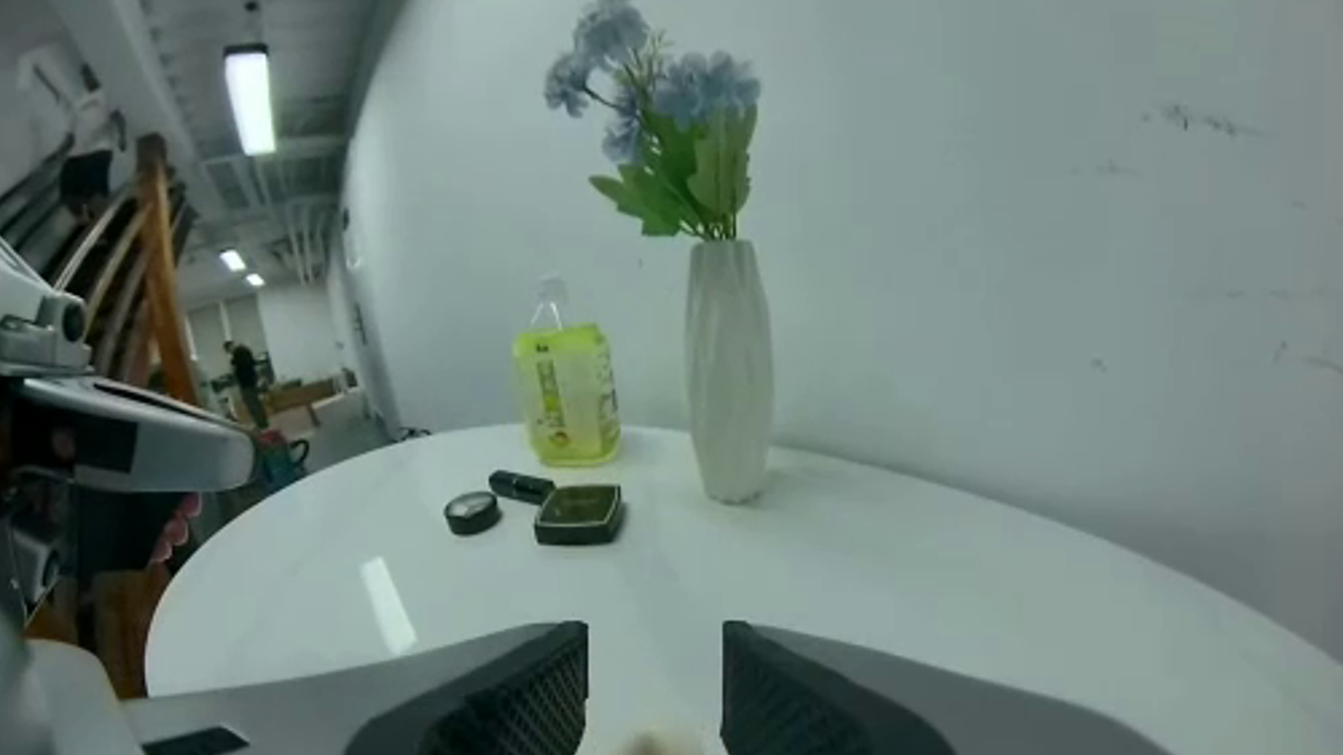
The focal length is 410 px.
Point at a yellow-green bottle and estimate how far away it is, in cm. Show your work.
Location: (562, 364)
Endpoints: (550, 277), (576, 463)
Apparent size = √((576 − 550)² + (463 − 277)²) = 188 px
Actual size ≈ 20.3 cm
Distance = focal length × actual size ÷ apparent size = 410 × 20.3 ÷ 188 = 44.3 cm
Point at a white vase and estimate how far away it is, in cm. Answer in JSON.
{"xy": [729, 350], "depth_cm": 29.2}
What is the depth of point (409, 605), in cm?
25.6
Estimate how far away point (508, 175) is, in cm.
71.5
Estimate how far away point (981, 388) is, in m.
0.290
